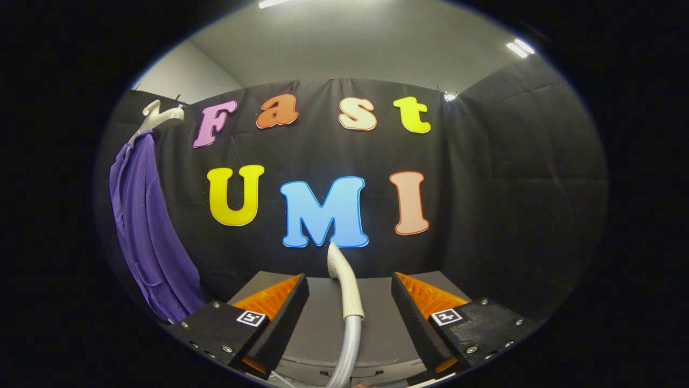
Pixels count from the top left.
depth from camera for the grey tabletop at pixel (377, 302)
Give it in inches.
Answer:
12.4
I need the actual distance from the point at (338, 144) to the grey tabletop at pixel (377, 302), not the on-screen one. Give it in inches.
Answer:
26.4
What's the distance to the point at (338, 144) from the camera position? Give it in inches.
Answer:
28.4
